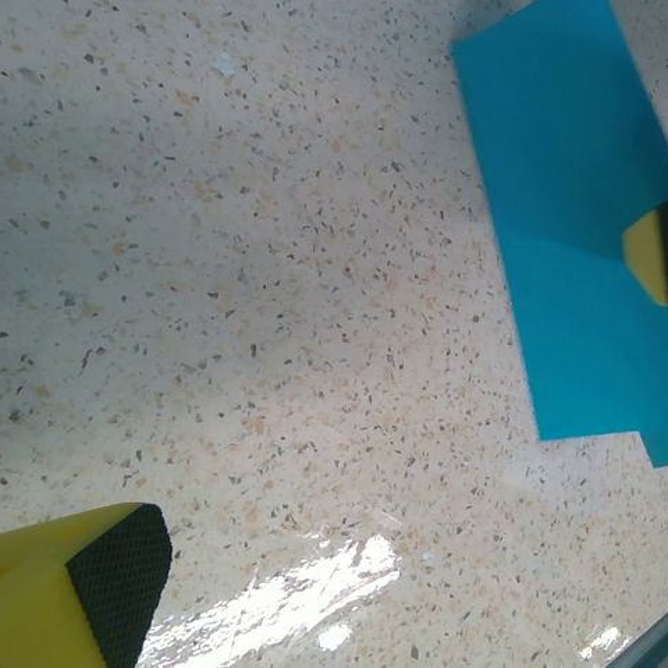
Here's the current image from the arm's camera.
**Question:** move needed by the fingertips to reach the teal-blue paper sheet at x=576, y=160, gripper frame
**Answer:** 64 mm right, 33 mm up and 174 mm forward, relative to the hand.

